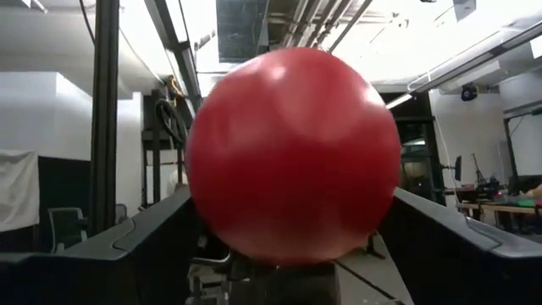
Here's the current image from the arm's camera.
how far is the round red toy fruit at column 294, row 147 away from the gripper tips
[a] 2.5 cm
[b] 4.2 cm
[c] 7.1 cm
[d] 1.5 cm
[b]
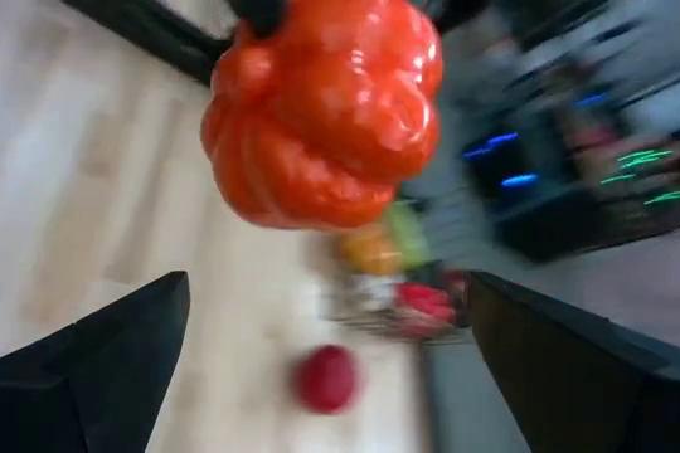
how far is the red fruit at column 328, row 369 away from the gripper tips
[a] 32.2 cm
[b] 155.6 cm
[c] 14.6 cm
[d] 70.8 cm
[a]
